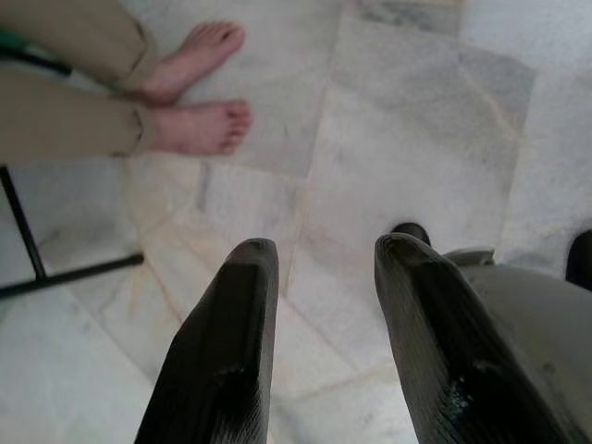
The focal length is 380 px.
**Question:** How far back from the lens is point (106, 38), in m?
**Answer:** 0.529 m

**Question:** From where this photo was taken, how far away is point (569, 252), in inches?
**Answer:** 23.1 in

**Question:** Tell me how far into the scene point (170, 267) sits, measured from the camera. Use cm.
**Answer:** 74.9 cm

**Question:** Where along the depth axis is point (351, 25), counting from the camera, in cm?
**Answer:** 65.4 cm

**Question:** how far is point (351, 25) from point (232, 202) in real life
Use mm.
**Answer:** 377 mm

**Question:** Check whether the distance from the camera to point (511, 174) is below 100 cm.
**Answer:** yes

